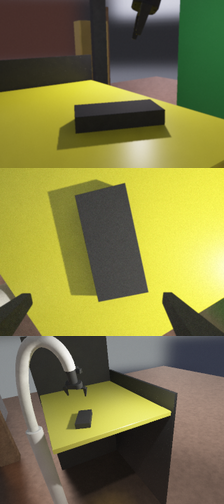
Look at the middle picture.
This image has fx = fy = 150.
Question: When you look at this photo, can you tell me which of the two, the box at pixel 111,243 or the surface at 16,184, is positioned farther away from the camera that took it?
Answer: The surface at 16,184.

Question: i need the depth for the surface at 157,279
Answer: Around 28.4 centimetres.

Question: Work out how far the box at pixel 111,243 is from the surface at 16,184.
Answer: Around 21.9 centimetres.

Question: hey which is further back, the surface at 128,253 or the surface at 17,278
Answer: The surface at 17,278.

